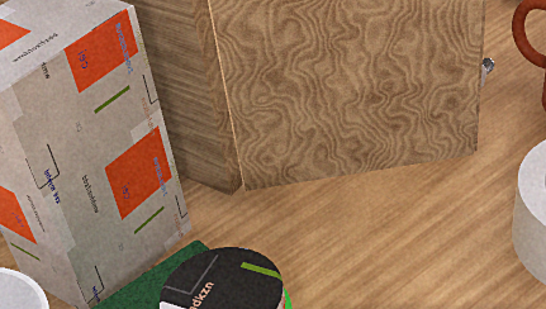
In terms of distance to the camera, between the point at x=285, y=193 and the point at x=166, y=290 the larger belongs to the point at x=285, y=193.
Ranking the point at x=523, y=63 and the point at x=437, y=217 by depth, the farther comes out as the point at x=523, y=63.
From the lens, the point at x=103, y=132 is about 48.3cm away.
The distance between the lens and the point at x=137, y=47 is 48.2cm.
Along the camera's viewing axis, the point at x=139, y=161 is 51.6cm out.
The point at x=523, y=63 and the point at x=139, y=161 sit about 34.0cm from each other.
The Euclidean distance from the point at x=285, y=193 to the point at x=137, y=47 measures 16.7cm.
